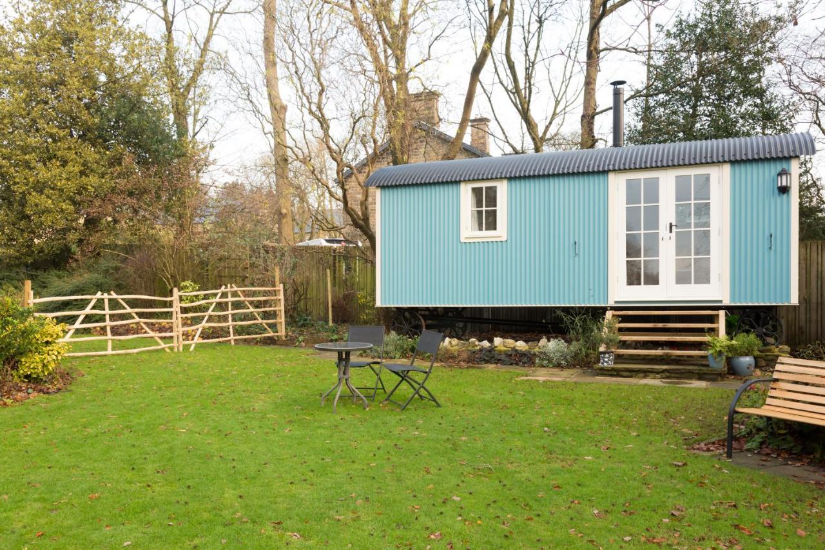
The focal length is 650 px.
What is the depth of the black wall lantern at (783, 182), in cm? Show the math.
Opposite edges: (784, 167), (784, 194)
True size ≈ 37.4 cm
Apparent size = 194 - 167 = 27 px
Distance from the camera = focal length · true size / apparent size = 650 · 37.4 / 27 = 900.4 cm
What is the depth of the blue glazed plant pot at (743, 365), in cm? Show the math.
Opposite edges: (729, 364), (755, 364)
True size ≈ 34.7 cm
Apparent size = 755 - 729 = 26 px
Distance from the camera = focal length · true size / apparent size = 650 · 34.7 / 26 = 867.5 cm
